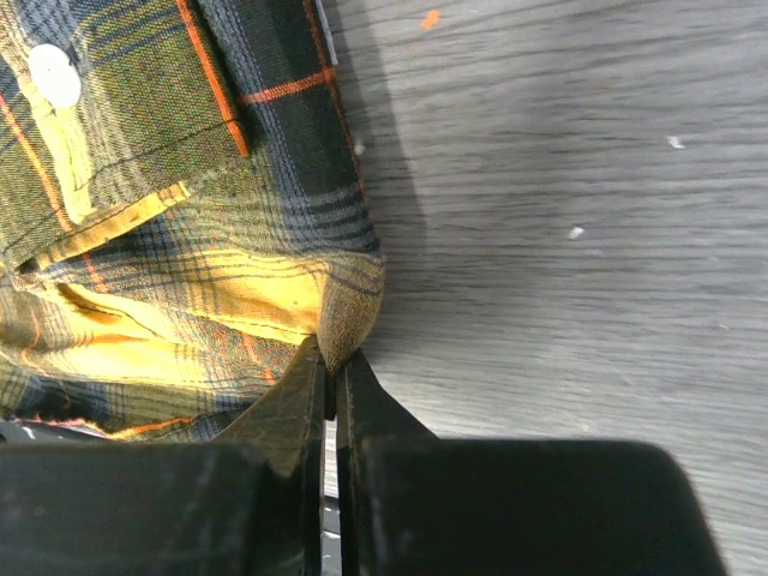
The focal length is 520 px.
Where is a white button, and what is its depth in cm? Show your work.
Pixel: (52, 71)
Endpoints: (36, 46), (72, 105)
Size in the image = √((72 - 36)² + (105 - 46)²) = 69 px
Physical size ≈ 1.5 cm
Depth = focal length × physical size / size in the image = 520 × 1.5 / 69 = 11.3 cm
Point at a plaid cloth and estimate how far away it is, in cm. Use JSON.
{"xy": [123, 239], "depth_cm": 15.1}
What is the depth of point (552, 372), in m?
0.13
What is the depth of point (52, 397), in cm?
22.2
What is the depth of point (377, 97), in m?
0.11
